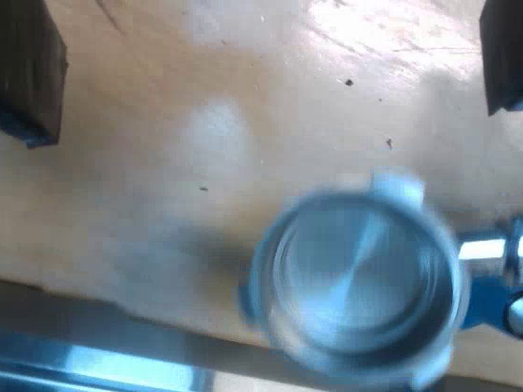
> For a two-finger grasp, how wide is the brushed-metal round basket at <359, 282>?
~2.4 inches
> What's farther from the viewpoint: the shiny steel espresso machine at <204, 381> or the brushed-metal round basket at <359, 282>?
the shiny steel espresso machine
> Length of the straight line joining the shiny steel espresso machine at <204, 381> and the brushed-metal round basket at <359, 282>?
~4.1 inches
